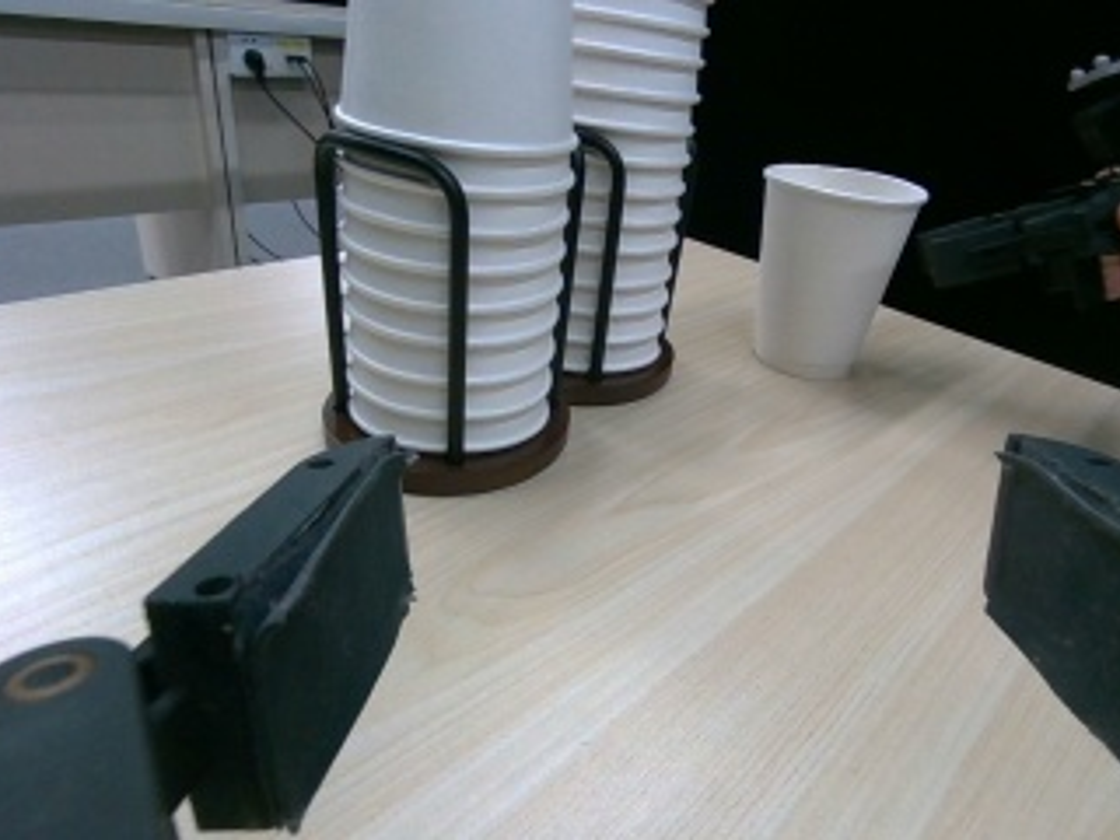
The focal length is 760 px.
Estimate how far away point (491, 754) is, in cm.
20.4
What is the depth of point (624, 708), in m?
0.22
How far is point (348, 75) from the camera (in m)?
0.26
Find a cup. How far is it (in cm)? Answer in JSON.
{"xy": [838, 211], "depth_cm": 38.3}
